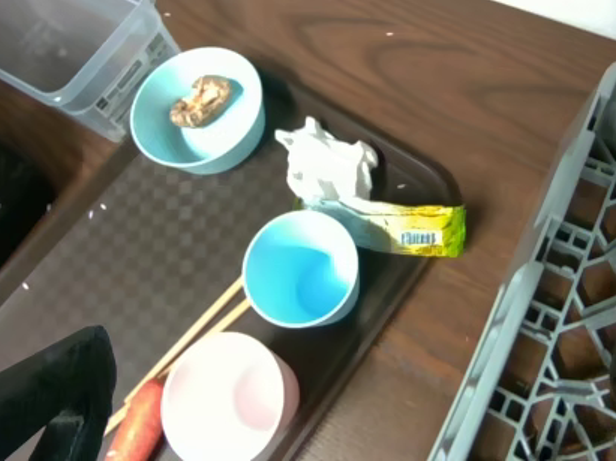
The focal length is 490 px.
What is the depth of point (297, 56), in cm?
49.1
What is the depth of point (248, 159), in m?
0.45
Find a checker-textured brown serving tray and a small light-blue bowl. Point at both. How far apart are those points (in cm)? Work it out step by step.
Checker-textured brown serving tray: pixel (128, 264), depth ~ 42.5 cm
Small light-blue bowl: pixel (209, 148), depth ~ 45.7 cm
Gap across the image ~ 12.1 cm
Depth gap = 45.7 - 42.5 = 3.2 cm
Distance = sqrt(gap across the image**2 + depth gap**2) = sqrt(12.1**2 + 3.2**2) = 12.5 cm
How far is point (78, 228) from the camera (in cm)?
44.6
